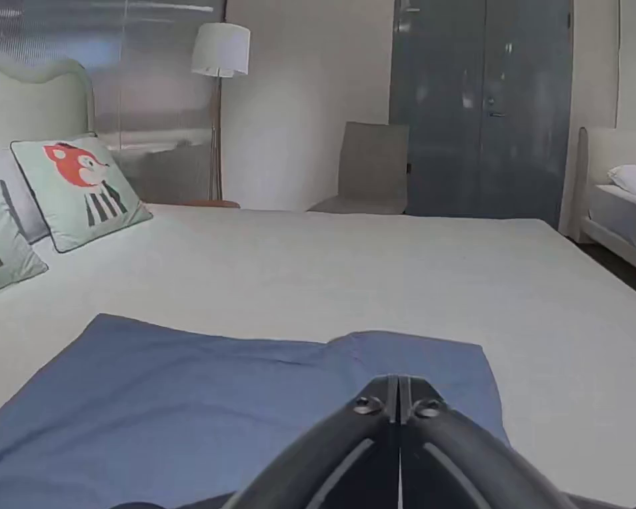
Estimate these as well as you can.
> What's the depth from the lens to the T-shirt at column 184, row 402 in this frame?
44.2 cm
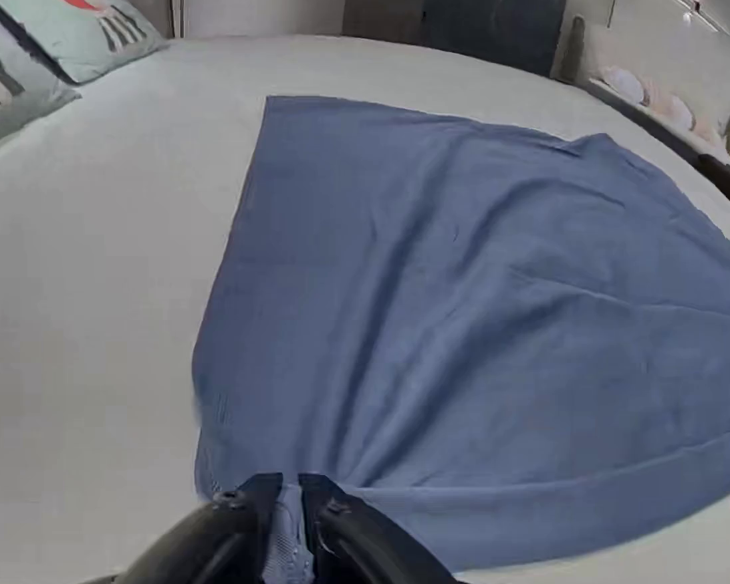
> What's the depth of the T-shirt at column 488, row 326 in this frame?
20.5 cm
